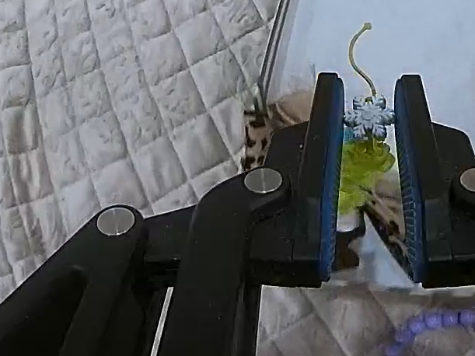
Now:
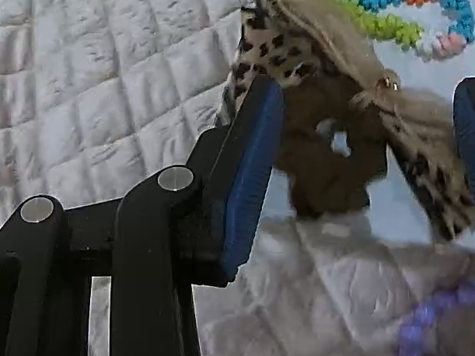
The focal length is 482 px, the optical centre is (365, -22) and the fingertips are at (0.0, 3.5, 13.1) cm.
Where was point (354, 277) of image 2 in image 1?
[345, 313]
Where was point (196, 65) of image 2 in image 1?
[198, 147]
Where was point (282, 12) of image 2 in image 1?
[277, 112]
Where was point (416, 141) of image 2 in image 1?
[388, 211]
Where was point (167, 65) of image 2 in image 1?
[172, 147]
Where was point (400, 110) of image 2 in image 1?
[375, 189]
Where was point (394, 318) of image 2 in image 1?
[379, 342]
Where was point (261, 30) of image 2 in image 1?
[261, 128]
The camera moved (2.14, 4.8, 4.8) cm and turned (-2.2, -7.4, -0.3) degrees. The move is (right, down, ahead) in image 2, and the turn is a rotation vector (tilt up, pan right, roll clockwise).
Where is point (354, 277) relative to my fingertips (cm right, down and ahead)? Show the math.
In image 1: (345, 313)
Lens distortion: noticeable, but triangulation still works here
Without the rotation = (345, 313) rotated by (2.2, 7.4, 0.3) degrees = (405, 287)
Parallax in x = 405 - 354 = 51 px
Pixels from centre = 405 - 365 = 40 px
Depth = (focal length · move right - pixels from centre · move ahead) / parallax = (482 · 2.14 - 40 · 4.8) / 51 = (1031.48 - 192) / 51 = 839.48 / 51 = 16.5 cm
Right of the camera ≈ -0.4 cm
Down from the camera ≈ 11.9 cm
Offset = (right, down, depth) - fingertips = (-0.4, 11.9, 16.5) - (0.0, 3.5, 13.1) = (-0.4, 8.4, 3.4) cm
Between the fingers? no
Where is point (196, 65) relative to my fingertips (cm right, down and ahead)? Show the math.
In image 1: (198, 147)
Lens distortion: too large to triangulate
Estimated depth ≈ 24.0 cm
Right of the camera ≈ -8.9 cm
Down from the camera ≈ 4.6 cm
Offset = (right, down, depth) - fingertips = (-8.9, 4.6, 24.0) - (0.0, 3.5, 13.1) = (-8.9, 1.1, 10.9) cm
Between the fingers? no
